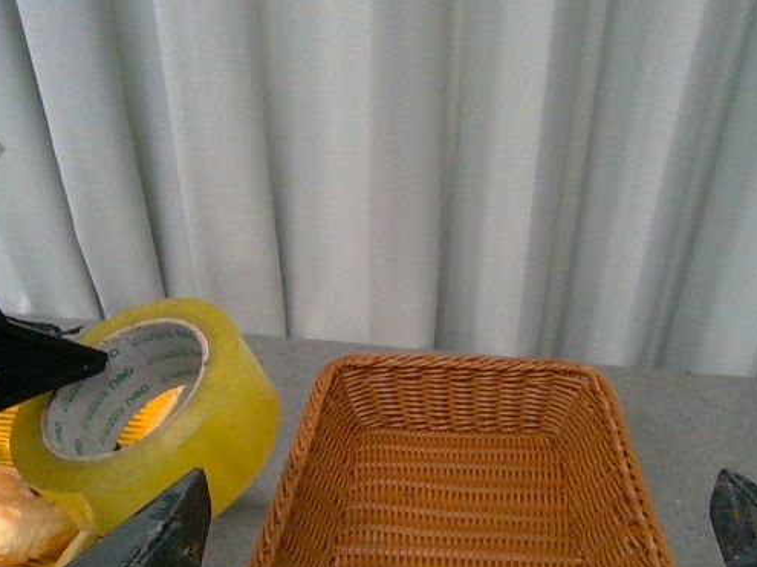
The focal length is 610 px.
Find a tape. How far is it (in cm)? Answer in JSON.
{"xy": [201, 417], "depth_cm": 27.0}
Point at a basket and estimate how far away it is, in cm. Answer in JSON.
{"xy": [444, 541], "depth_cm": 43.0}
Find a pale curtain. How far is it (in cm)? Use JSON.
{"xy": [520, 158], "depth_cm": 56.4}
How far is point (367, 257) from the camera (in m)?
0.633
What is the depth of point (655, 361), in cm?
69.5
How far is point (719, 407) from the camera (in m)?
0.594
